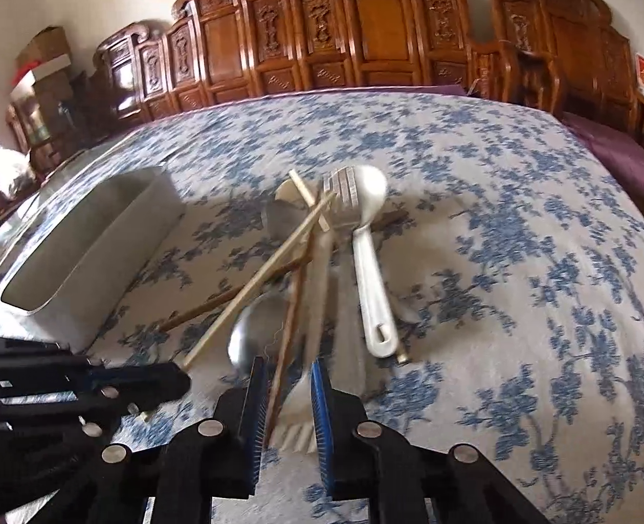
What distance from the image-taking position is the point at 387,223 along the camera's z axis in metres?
0.24

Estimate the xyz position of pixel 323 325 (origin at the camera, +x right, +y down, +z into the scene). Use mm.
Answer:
(1, 36, 178)

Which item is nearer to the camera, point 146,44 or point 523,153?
point 523,153

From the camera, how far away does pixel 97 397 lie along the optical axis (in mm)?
97

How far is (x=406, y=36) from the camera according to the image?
0.95 meters

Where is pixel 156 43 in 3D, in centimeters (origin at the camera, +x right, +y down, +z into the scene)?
(-81.3, -117.7, 118.7)

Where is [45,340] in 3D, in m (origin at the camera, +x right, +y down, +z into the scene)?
(-0.219, 0.057, 0.173)

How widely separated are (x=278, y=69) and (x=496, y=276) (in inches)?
51.22

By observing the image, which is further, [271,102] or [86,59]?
[86,59]

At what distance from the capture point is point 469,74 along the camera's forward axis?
0.94 metres

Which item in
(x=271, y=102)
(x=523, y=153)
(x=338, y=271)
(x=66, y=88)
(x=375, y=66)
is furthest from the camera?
(x=66, y=88)

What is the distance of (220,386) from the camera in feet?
0.52

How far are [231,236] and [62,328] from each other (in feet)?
0.53

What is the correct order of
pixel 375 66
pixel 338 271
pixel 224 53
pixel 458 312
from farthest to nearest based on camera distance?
pixel 224 53 → pixel 375 66 → pixel 338 271 → pixel 458 312

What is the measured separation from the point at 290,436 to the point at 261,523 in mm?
46

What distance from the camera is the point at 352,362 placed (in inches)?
6.27

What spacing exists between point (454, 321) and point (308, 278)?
0.09 metres

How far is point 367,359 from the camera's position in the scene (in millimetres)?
162

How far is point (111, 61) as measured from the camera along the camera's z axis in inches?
50.05

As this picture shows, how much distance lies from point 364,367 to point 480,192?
0.679 ft

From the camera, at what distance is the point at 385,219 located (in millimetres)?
246

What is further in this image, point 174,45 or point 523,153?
point 174,45

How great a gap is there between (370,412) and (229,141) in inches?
17.68
